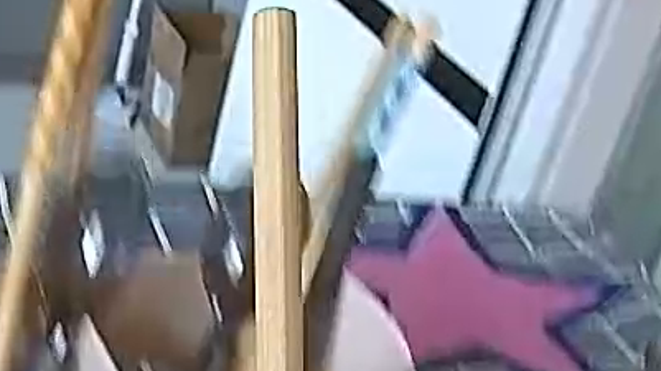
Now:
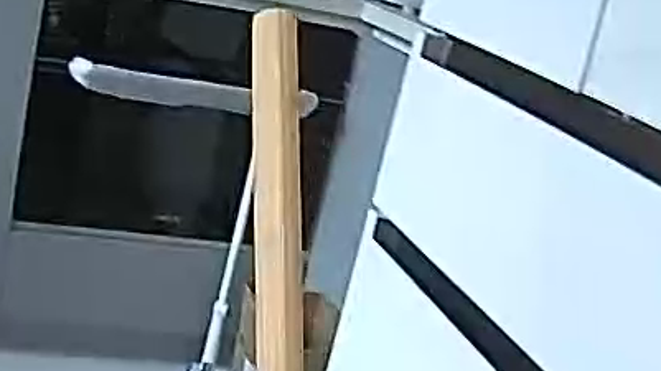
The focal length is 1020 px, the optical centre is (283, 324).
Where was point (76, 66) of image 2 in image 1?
out of view
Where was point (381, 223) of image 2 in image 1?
out of view
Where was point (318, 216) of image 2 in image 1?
out of view
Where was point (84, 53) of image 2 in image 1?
out of view
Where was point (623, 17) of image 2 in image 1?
out of view
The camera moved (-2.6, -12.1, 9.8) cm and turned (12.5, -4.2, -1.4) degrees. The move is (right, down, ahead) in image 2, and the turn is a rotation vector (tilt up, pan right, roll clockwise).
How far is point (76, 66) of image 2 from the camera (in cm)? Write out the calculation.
Match in image 1: out of view, so can't triangulate
Estimated depth ≈ 173.2 cm
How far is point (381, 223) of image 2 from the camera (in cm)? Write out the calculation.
Match in image 1: out of view, so can't triangulate
Estimated depth ≈ 149.3 cm
